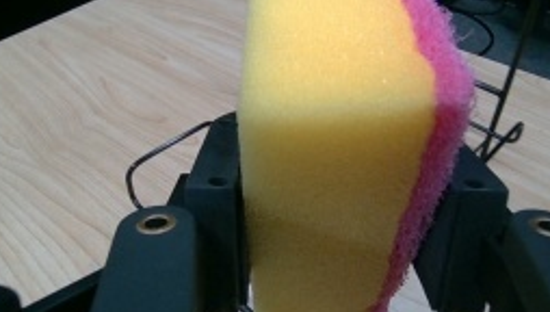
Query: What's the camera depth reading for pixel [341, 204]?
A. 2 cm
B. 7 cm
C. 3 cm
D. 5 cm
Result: B
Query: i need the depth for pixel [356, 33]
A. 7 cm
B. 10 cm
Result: A
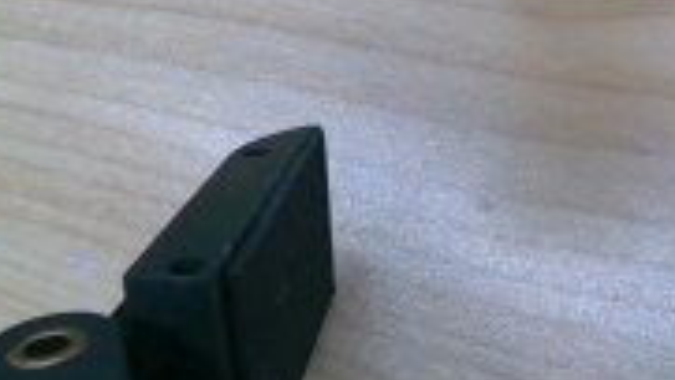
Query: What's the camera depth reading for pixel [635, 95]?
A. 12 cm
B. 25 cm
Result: A
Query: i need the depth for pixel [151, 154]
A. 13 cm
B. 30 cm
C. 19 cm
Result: A
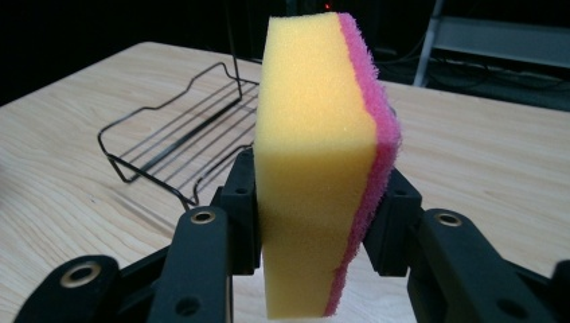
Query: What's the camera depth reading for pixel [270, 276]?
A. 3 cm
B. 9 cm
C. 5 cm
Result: B
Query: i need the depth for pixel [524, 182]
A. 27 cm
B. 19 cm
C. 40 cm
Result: A
